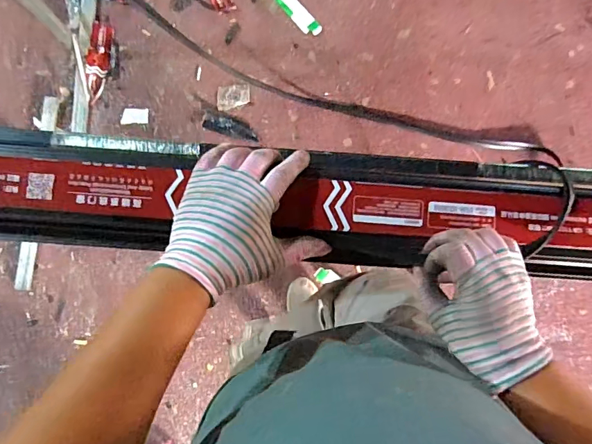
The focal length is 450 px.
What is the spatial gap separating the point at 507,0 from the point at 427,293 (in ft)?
4.922

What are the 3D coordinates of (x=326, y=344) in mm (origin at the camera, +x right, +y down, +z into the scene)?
(31, 120, 448)

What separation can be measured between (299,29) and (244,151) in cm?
118.0

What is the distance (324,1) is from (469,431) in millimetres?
1506

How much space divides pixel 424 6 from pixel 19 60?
1.352 meters

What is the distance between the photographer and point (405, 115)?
149.2cm

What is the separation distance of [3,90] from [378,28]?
124.9 cm

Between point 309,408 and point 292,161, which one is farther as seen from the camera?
point 292,161

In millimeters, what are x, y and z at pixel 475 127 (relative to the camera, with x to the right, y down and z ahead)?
(609, -318, 1508)

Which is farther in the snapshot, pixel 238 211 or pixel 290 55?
pixel 290 55

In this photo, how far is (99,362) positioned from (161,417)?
1.194m

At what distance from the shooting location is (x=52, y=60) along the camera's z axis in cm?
149.0

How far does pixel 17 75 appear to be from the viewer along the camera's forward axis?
1.486m

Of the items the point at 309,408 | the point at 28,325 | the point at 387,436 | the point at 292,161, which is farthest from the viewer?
the point at 28,325

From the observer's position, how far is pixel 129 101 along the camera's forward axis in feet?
4.873

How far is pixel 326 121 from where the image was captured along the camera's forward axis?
148.1 cm

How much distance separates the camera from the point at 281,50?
4.894ft

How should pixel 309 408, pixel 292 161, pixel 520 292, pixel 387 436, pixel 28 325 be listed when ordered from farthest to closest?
1. pixel 28 325
2. pixel 292 161
3. pixel 520 292
4. pixel 309 408
5. pixel 387 436

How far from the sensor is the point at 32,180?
1.506 feet

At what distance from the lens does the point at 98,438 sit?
1.028 feet

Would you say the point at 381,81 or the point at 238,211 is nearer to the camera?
the point at 238,211

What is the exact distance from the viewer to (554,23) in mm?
1607

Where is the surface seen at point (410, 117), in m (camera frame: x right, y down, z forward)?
(0.383, -0.348, 1.490)
